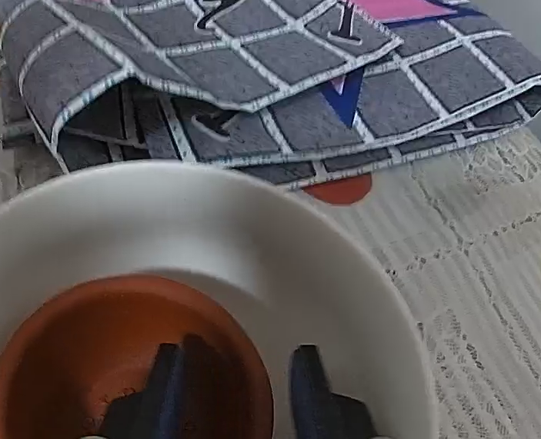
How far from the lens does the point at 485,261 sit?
191 mm

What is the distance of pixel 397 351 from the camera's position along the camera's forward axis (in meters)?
0.103

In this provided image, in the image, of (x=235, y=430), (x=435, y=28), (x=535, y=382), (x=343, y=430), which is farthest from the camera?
(x=435, y=28)

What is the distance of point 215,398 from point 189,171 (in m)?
0.058

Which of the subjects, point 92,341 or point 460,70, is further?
point 460,70

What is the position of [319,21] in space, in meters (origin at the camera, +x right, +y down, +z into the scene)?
(0.026, -0.100, 0.224)

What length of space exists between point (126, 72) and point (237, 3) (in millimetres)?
121

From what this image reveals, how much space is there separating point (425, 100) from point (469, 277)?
0.270ft

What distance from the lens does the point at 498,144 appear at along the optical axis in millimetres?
231

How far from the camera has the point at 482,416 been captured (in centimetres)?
15.0

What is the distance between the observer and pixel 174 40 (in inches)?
7.67

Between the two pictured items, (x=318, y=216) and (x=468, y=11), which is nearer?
(x=318, y=216)

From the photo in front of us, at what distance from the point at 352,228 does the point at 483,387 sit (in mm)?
82

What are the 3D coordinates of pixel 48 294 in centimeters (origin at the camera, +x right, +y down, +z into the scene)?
(-5.8, 2.0, 11.5)

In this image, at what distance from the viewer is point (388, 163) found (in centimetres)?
20.3

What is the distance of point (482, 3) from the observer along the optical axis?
1.275 ft

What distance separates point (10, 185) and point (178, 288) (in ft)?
0.341

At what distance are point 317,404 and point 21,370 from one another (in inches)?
2.85

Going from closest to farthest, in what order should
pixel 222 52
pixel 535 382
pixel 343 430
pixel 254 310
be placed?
pixel 343 430, pixel 254 310, pixel 535 382, pixel 222 52

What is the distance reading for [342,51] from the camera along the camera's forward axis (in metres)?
0.210

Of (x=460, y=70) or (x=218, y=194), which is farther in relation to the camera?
(x=460, y=70)

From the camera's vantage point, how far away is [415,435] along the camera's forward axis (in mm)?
92

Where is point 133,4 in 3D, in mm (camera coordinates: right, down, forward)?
(-65, -106, 209)
